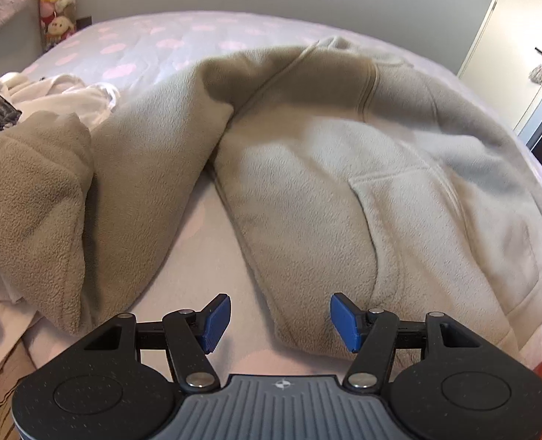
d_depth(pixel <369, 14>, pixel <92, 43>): 34 inches.
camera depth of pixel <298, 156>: 10 inches.
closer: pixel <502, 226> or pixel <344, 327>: Pixel <344, 327>.
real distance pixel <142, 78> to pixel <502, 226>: 23 inches.
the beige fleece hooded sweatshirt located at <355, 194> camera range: 9 inches.
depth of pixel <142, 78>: 15 inches.
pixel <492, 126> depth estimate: 15 inches.
